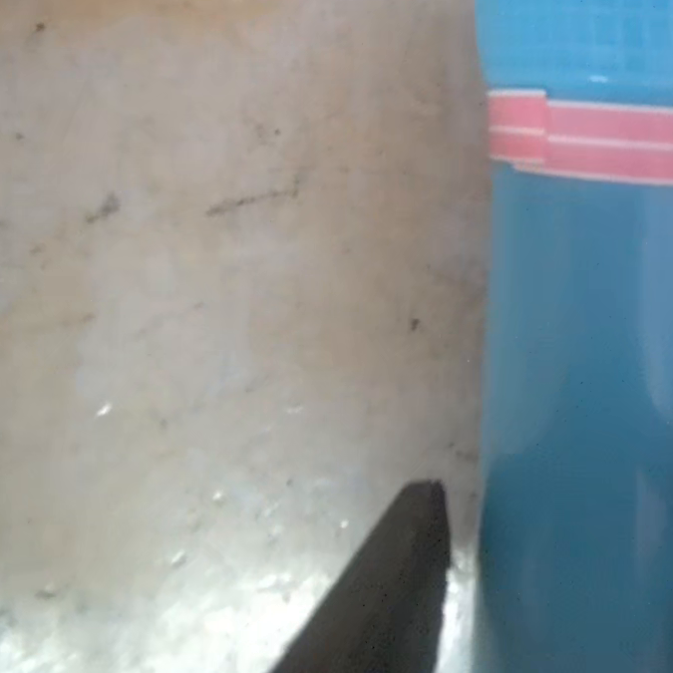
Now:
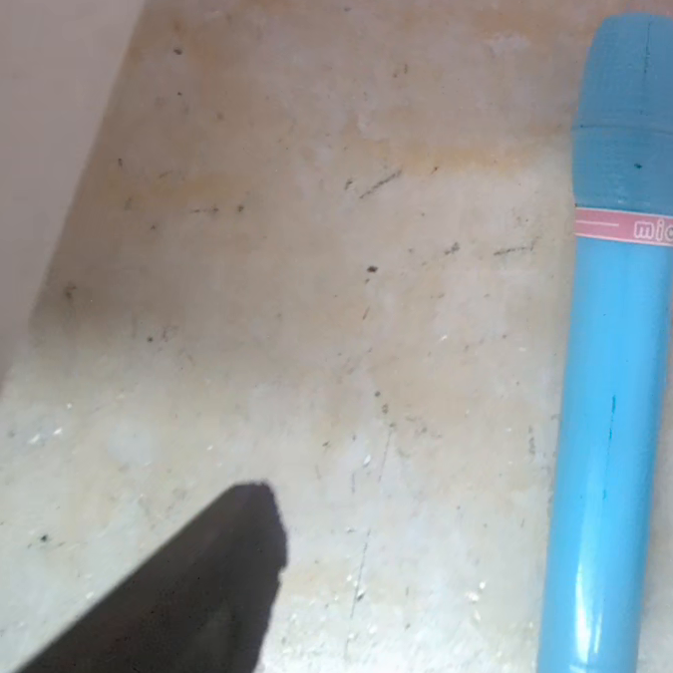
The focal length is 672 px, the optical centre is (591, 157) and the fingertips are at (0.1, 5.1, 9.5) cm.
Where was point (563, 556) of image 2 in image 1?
out of view
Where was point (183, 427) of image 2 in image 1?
out of view
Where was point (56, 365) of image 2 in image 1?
out of view
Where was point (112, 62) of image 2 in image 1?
out of view
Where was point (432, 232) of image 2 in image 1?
[48, 177]
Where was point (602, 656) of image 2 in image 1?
out of view
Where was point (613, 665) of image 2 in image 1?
out of view
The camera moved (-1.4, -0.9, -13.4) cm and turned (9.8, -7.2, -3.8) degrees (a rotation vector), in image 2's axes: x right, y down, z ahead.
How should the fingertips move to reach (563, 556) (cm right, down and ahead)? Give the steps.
Same point in image 1: out of view, so can't triangulate
Depth ~ 20.4 cm
Right of the camera ~ -0.9 cm
Down from the camera ~ 11.3 cm
Offset = (right, down, depth) - fingertips = (-0.9, 11.3, 20.4) - (0.1, 5.1, 9.5) = (-1.0, 6.2, 10.9) cm
Would the fingertips close on that exact spot? no
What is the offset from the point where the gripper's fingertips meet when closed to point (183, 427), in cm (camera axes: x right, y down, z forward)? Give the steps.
Same point in image 1: out of view, so can't triangulate
Depth ~ 23.7 cm
Right of the camera ~ -14.5 cm
Down from the camera ~ 8.9 cm
Offset = (right, down, depth) - fingertips = (-14.5, 8.9, 23.7) - (0.1, 5.1, 9.5) = (-14.6, 3.8, 14.2) cm
Would the fingertips close on that exact spot? no
